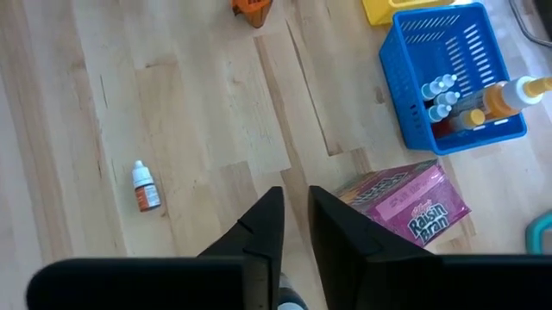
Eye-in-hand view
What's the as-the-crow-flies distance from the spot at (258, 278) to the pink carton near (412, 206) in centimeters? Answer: 16.3
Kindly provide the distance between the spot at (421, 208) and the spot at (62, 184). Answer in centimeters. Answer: 30.8
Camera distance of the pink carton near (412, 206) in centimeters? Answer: 18.1
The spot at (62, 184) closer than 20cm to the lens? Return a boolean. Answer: false
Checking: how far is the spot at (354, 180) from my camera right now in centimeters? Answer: 29.6
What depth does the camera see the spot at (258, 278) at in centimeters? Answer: 4.7
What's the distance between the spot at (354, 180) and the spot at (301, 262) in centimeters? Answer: 10.1
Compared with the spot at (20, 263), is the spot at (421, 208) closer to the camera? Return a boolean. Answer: true
